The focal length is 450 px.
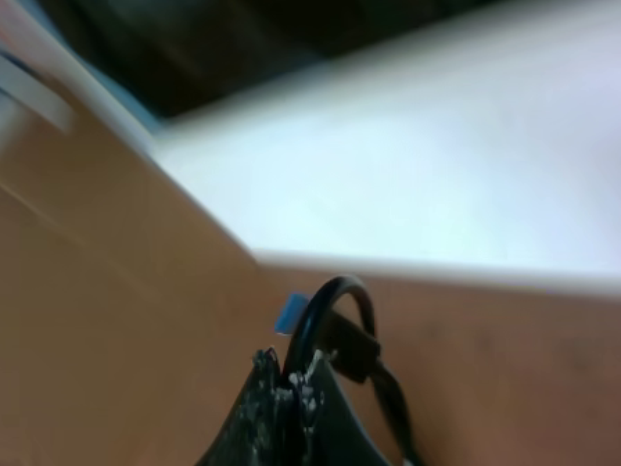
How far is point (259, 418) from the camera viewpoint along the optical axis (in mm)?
71

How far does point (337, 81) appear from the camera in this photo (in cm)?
56.9

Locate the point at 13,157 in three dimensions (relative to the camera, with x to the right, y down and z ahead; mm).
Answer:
(-533, -135, 767)

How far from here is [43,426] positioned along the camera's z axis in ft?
2.629

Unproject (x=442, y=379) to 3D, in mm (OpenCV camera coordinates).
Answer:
(187, 208, 652)

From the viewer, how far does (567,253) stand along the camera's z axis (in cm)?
57.9

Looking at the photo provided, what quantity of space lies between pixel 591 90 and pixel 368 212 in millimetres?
369

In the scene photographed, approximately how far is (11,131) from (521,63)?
80.3 cm

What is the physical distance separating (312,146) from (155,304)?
52.6 centimetres

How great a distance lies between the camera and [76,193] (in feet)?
2.763

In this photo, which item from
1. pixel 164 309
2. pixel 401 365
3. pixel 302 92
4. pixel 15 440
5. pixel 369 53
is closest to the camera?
pixel 369 53

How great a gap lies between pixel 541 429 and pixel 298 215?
19.65 inches

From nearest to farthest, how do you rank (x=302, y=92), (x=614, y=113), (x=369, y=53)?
1. (x=614, y=113)
2. (x=369, y=53)
3. (x=302, y=92)

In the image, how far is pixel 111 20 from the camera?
715 millimetres

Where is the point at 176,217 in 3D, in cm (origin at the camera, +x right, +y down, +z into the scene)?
(-29.9, -3.6, 98.8)

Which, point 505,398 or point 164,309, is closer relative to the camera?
point 505,398

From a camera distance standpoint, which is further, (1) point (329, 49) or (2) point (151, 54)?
(2) point (151, 54)

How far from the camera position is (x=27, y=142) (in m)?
0.782

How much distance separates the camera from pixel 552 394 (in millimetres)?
562

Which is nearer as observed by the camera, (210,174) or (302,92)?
(302,92)

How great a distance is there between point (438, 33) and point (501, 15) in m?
0.062

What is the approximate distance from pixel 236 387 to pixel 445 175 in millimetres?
576

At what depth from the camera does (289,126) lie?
653 millimetres
